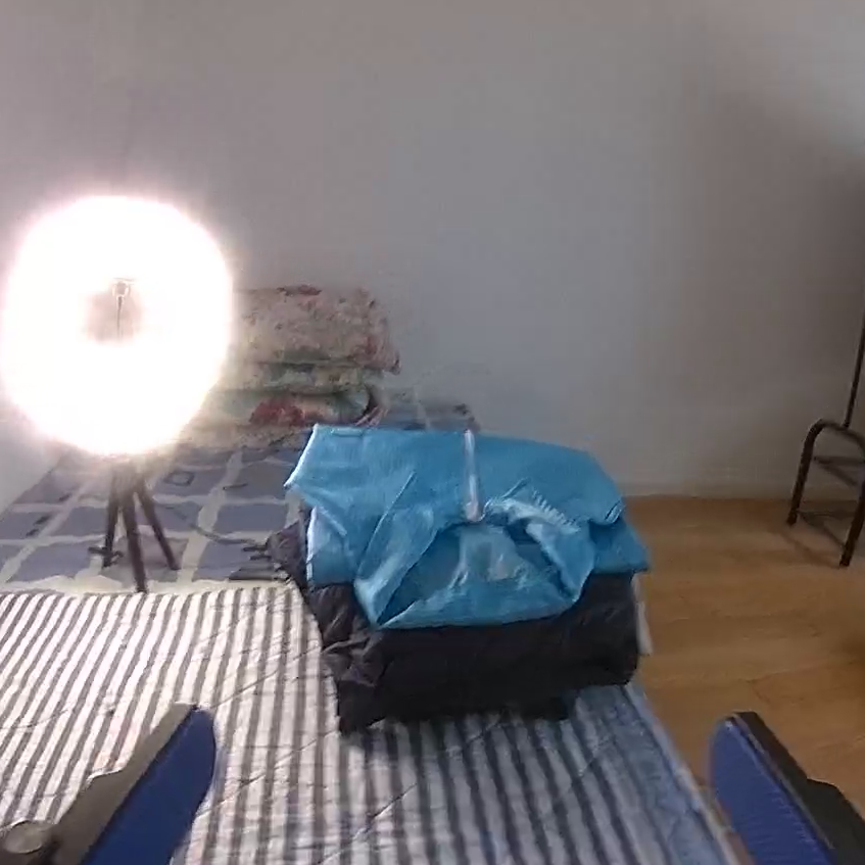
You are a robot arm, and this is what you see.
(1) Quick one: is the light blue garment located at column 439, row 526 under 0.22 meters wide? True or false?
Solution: false
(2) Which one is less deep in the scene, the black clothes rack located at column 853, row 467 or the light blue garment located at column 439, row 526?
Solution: the light blue garment
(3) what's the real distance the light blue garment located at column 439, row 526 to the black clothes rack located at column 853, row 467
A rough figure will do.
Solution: roughly 1.73 meters
